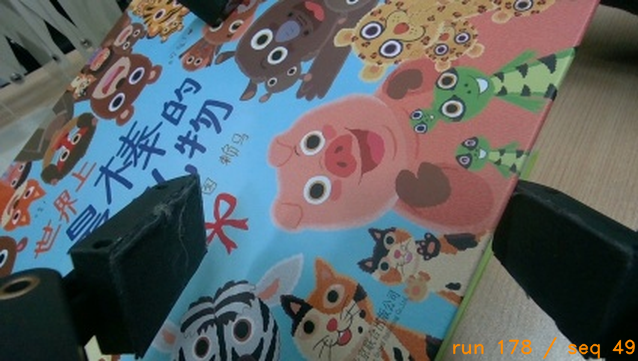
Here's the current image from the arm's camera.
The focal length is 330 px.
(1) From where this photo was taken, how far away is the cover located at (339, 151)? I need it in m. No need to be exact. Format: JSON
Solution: {"estimate_m": 0.10}
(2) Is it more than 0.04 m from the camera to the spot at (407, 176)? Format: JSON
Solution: {"estimate": true}
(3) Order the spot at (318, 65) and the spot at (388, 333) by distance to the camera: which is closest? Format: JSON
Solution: {"estimate": "spot at (388, 333)"}
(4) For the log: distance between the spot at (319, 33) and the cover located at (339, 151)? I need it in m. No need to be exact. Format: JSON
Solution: {"estimate_m": 0.06}
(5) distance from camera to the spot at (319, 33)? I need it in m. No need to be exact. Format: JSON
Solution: {"estimate_m": 0.13}
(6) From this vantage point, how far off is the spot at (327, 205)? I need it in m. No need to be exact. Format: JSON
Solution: {"estimate_m": 0.09}
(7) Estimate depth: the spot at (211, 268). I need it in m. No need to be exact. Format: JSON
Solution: {"estimate_m": 0.10}
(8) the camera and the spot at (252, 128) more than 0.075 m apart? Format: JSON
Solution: {"estimate": true}
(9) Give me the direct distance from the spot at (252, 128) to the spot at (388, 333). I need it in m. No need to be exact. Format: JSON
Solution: {"estimate_m": 0.08}
